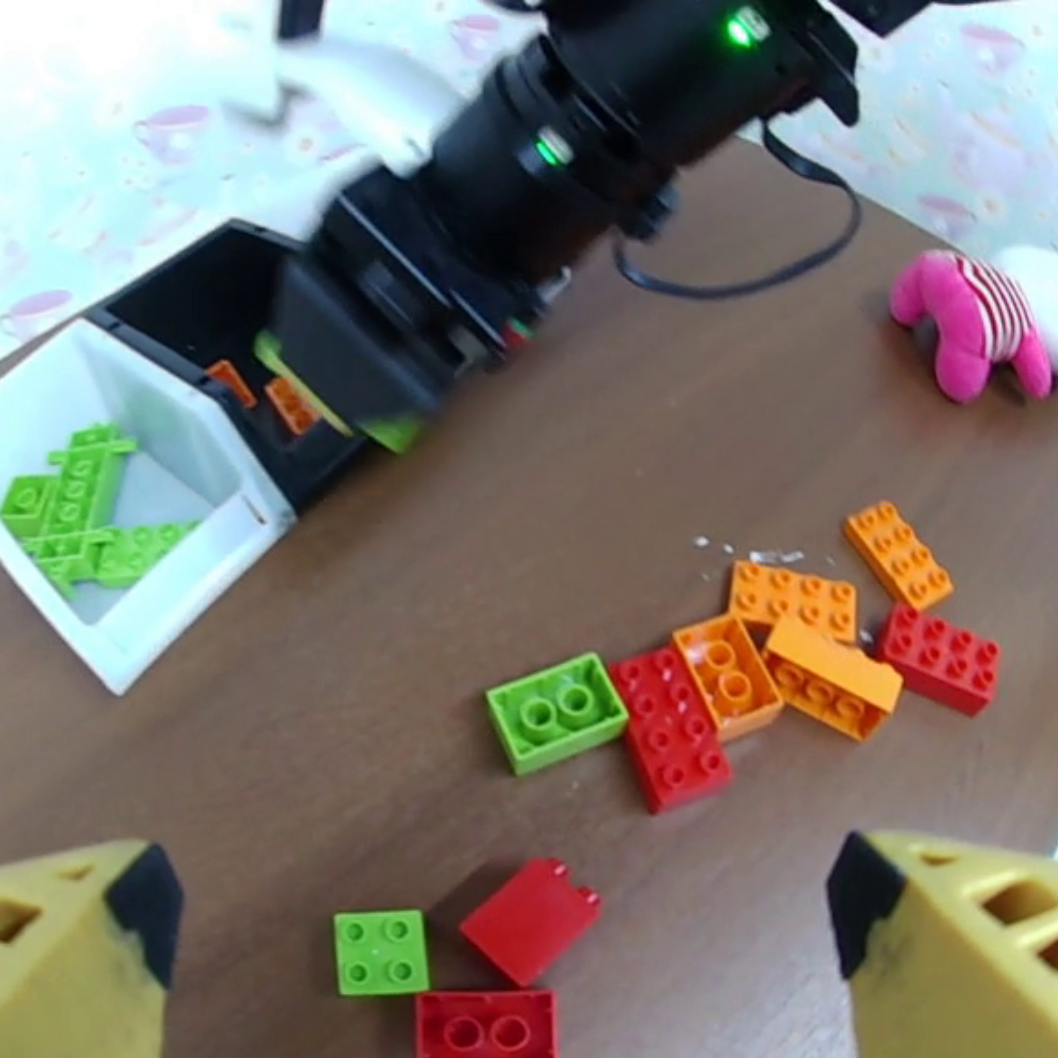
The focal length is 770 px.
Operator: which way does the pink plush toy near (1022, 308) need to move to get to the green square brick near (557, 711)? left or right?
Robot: Left.
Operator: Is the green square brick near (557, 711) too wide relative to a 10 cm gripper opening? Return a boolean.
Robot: False
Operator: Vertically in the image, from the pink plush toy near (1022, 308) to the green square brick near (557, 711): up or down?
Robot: Down.
